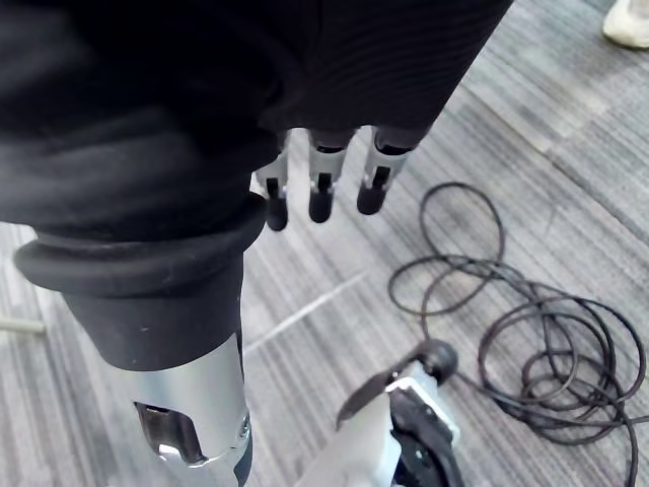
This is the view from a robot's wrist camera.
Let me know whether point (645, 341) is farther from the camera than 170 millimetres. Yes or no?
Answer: yes
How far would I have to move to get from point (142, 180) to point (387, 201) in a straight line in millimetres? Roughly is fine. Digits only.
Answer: 511
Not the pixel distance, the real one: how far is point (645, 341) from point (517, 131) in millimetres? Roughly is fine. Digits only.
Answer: 353
